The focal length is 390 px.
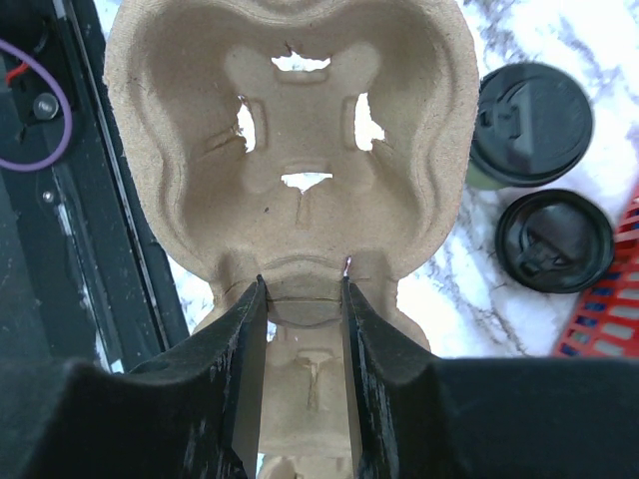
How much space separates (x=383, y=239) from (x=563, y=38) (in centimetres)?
37.8

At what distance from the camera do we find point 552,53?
0.38m

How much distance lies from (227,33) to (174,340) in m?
0.37

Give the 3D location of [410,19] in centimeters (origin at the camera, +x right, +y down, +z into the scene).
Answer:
(2.3, -5.8, 10.2)

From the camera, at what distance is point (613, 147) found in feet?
1.22

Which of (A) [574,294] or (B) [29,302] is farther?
(B) [29,302]

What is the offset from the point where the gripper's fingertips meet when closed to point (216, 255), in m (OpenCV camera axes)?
(-0.032, -0.014, -0.008)

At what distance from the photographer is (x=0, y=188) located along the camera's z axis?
44.4 centimetres

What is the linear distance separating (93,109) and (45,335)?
259mm

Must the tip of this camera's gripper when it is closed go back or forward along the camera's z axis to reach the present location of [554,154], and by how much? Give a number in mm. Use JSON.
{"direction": "forward", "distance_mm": 119}

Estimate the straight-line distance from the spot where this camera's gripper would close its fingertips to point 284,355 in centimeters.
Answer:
5.6

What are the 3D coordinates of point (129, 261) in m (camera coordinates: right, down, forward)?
(-0.210, 0.022, 0.425)

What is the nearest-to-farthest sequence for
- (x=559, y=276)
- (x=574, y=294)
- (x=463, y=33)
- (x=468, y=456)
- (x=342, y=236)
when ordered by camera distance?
(x=468, y=456) → (x=463, y=33) → (x=342, y=236) → (x=559, y=276) → (x=574, y=294)

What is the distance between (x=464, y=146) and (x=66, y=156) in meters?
0.47

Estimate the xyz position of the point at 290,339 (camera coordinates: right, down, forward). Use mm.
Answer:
(-15, 45, 178)

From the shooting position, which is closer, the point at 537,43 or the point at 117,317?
the point at 537,43

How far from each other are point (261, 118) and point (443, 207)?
0.252 ft

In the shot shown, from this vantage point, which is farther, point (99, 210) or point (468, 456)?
point (99, 210)

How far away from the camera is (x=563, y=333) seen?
36.0 cm

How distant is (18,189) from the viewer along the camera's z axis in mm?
442

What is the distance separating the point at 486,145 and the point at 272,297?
7.90 inches

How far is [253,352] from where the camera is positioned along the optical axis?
10.2 centimetres

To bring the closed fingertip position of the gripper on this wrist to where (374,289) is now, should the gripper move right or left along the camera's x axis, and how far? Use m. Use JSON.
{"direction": "right", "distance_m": 0.026}

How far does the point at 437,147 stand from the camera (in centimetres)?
11.6

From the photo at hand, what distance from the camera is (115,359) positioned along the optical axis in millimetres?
421

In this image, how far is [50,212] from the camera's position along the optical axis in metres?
0.44

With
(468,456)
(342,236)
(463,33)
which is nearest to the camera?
(468,456)
